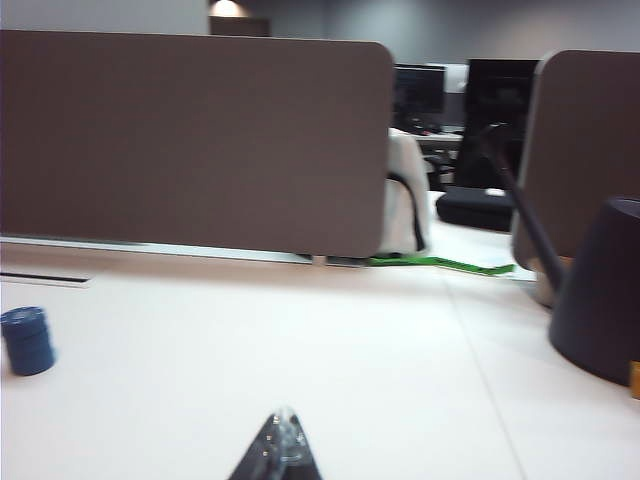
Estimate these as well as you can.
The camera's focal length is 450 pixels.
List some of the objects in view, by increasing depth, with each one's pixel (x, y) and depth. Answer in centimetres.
- blue cylindrical container: [25, 333], 42.9 cm
- black cone-shaped object: [595, 324], 47.6 cm
- brown desk divider panel: [241, 143], 69.4 cm
- white backpack: [406, 209], 76.5 cm
- green strap: [402, 261], 77.0 cm
- black computer monitor: [496, 90], 260.7 cm
- black office chair: [441, 165], 336.7 cm
- black computer monitor: [418, 89], 339.4 cm

